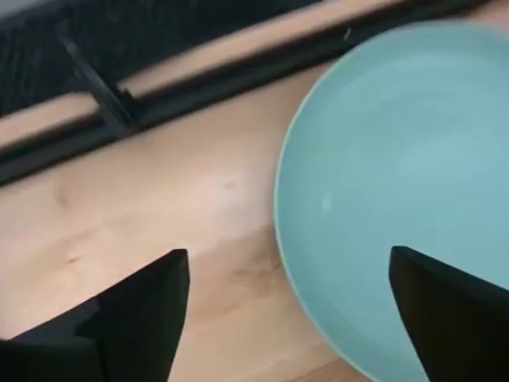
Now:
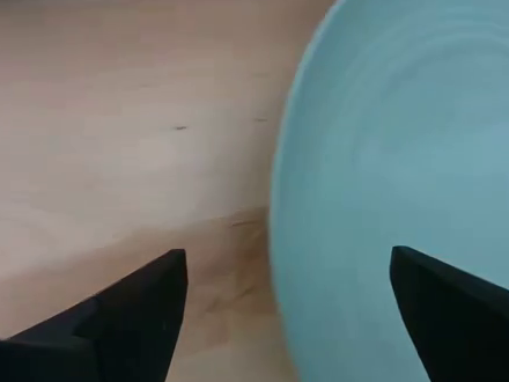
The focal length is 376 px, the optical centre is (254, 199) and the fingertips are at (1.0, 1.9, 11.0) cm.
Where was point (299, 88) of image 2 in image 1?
[287, 145]
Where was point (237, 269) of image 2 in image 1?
[270, 254]
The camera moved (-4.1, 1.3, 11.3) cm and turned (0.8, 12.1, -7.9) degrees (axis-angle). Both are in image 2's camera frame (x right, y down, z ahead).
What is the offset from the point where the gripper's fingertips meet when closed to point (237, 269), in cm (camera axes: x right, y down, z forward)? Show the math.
In image 1: (270, 254)
Lens distortion: small
Corrected for the turn = (270, 254) rotated by (-0.8, -12.1, 7.9) degrees = (182, 256)
Shift in x = 182 - 237 = -55 px
Pixels from centre = 182 - 254 = -72 px
Depth = (focal length × move right - pixels from centre × move ahead) / shift = (376 × (-4.1) - (-72) × 11.3) / (-55) = (-1541.6 - (-813.6)) / (-55) = -728 / (-55) = 13.2 cm
Right of the camera = (x - centre x) × depth / focal length = (237 - 254) × 13.2 / 376 = -0.6 cm
Down from the camera = (y - centre y) × depth / focal length = (269 - 199) × 13.2 / 376 = 2.5 cm
From the fingertips = (right, down, depth) - fingertips = (-0.6, 2.5, 13.2) - (1.0, 1.9, 11.0) = (-1.6, 0.6, 2.2) cm
Between the fingers? no
